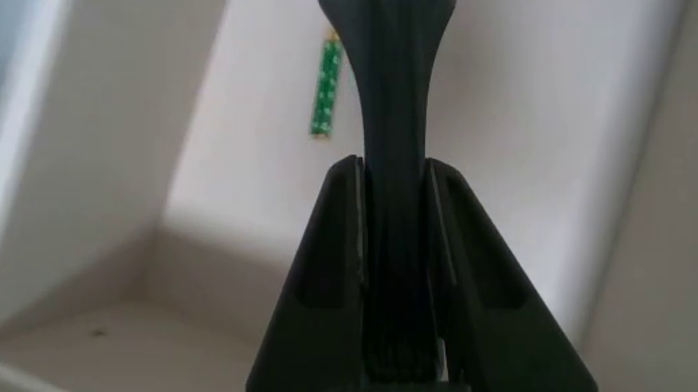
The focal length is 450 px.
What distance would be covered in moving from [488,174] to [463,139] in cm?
3.2

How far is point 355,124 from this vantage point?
1.084ft

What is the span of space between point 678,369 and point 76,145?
0.333 m

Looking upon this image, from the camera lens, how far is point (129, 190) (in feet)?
1.008

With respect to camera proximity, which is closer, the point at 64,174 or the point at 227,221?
the point at 64,174

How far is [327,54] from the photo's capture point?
327 millimetres

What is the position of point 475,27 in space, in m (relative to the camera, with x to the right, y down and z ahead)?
(0.097, -0.129, 0.332)

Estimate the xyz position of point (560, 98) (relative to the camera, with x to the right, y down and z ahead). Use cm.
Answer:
(15.8, -7.3, 32.3)

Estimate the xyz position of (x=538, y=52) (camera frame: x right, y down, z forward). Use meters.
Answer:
(0.143, -0.109, 0.326)

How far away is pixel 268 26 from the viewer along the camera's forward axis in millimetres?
343

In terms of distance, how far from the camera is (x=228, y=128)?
349 millimetres

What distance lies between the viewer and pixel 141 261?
34.8cm

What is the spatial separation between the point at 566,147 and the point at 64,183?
329mm

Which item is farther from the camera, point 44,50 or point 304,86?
point 304,86

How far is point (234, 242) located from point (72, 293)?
111mm

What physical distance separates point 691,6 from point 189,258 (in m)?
0.403

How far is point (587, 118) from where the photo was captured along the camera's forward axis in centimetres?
32.0

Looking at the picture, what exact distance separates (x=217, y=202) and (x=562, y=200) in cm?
26.2

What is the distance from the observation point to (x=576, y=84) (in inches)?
12.67

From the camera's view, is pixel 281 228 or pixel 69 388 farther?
pixel 281 228

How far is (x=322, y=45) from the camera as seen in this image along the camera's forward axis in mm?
335
